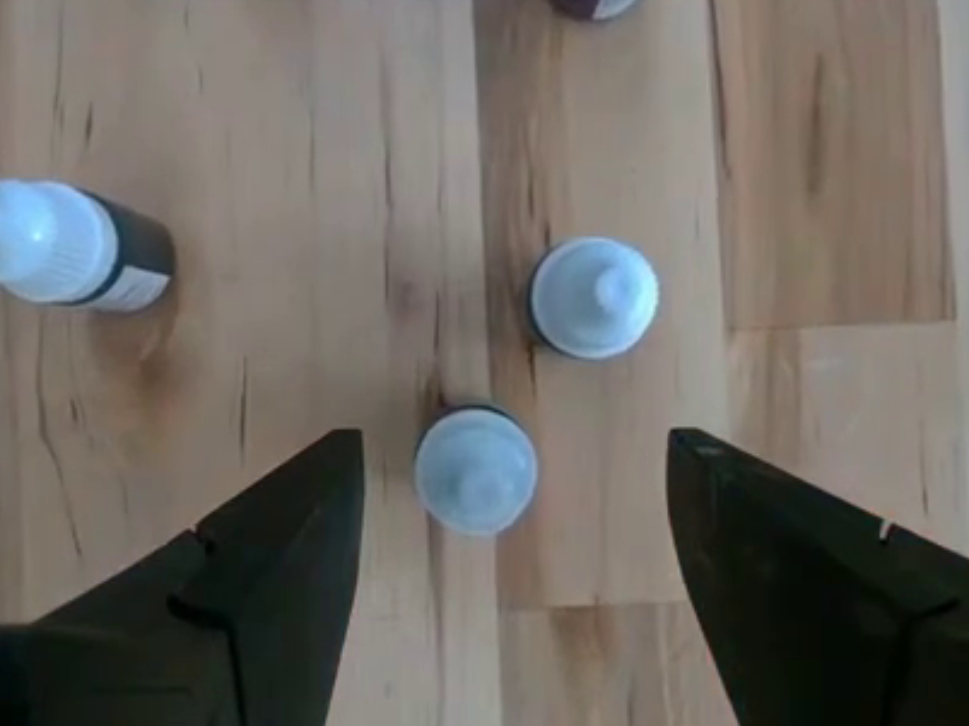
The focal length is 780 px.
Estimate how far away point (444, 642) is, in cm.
14.3
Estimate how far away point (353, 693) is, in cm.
14.3
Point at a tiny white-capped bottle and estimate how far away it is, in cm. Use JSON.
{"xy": [47, 239], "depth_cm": 10.5}
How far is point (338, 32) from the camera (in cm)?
14.7
